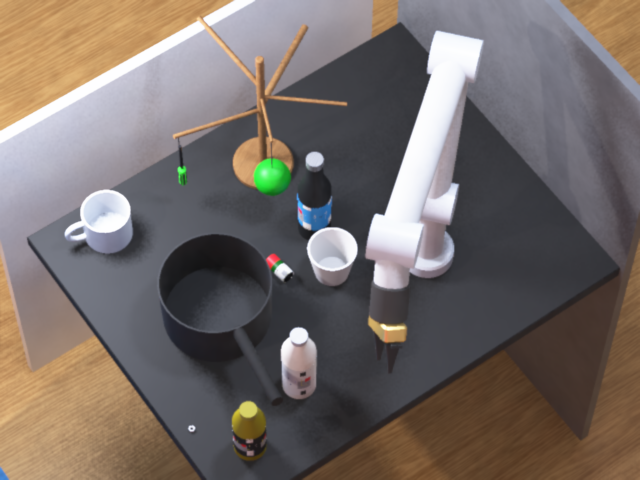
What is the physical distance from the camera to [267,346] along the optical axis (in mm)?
3786

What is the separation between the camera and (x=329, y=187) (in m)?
3.782

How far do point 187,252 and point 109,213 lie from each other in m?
0.209

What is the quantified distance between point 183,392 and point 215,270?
24.8 centimetres

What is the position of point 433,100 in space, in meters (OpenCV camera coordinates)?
(0.184, -0.226, 3.468)

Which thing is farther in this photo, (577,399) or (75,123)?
(577,399)

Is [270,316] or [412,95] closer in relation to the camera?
[270,316]

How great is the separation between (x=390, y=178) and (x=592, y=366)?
60.2cm

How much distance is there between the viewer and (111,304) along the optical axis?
12.558 feet

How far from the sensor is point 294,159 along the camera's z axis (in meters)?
3.985

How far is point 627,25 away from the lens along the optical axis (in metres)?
5.029

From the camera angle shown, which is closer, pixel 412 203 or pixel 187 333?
pixel 412 203

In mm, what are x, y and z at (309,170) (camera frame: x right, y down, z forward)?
(-18, -121, 3722)

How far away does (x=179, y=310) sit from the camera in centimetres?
381.8

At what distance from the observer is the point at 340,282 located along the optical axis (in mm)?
3843

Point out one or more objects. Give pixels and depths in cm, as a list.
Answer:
- mug (104, 222): 390.9 cm
- pot (218, 301): 382.7 cm

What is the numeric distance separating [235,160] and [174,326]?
0.404 m

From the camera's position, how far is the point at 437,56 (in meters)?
3.493
